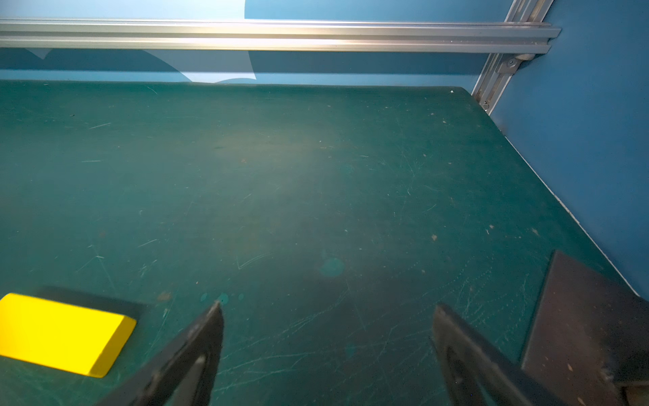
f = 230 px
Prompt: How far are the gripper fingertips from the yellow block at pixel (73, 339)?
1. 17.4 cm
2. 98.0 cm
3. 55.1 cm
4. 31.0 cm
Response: 1. 17.4 cm

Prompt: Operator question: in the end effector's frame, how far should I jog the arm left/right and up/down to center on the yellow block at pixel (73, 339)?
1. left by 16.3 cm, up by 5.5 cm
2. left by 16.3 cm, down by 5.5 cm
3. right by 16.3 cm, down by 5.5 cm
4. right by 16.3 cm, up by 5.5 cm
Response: 2. left by 16.3 cm, down by 5.5 cm

